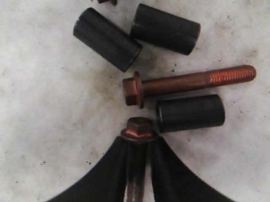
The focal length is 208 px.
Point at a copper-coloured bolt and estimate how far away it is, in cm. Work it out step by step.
Position in the image: (139, 128)
Endpoints: (138, 116), (143, 193)
Span in the image = sqrt((143 - 138)^2 + (193 - 116)^2) = 77 px
Actual span ≈ 4.3 cm
Distance from the camera = focal length * actual span / span in the image = 208 * 4.3 / 77 = 11.6 cm
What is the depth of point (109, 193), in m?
0.063
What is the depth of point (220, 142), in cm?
12.5
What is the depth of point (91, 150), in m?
0.122
